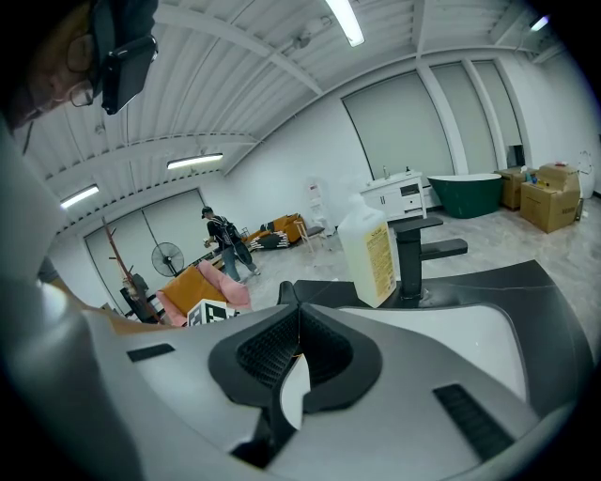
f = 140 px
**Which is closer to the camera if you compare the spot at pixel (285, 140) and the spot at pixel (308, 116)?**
The spot at pixel (308, 116)

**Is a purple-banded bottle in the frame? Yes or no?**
No

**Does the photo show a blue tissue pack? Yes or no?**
No

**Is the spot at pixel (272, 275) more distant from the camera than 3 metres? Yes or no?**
No

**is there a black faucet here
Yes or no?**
Yes

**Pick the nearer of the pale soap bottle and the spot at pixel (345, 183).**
The pale soap bottle

